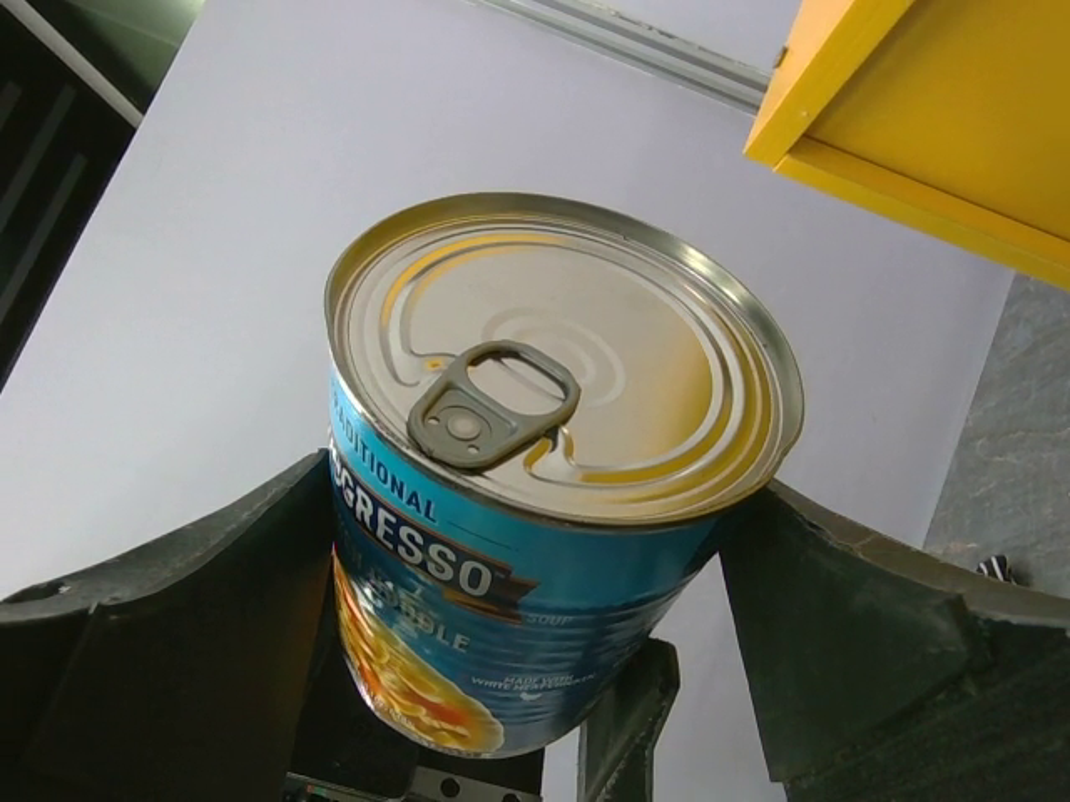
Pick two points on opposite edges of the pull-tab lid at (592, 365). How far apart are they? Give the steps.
Physical size ≈ 8.3 cm
Endpoints: (327, 302), (801, 416)
Size in the image = √((801 − 327)² + (416 − 302)²) = 488 px
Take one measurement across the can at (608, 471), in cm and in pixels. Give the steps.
Physical size ≈ 7.3 cm
Endpoints: (335, 480), (776, 466)
Size in the image = √((776 − 335)² + (480 − 466)²) = 441 px
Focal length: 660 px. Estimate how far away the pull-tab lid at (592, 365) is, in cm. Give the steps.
Distance from the camera = focal length × physical size / size in the image = 660 × 8.3 / 488 = 11.2 cm
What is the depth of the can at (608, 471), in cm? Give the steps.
Distance from the camera = focal length × physical size / size in the image = 660 × 7.3 / 441 = 10.9 cm
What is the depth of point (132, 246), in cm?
70.6
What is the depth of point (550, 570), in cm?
9.6
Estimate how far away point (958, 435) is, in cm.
64.2
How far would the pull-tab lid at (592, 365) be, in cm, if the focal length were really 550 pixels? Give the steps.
Distance from the camera = focal length × physical size / size in the image = 550 × 8.3 / 488 = 9.4 cm
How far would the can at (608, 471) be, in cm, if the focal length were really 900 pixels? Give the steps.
Distance from the camera = focal length × physical size / size in the image = 900 × 7.3 / 441 = 14.9 cm
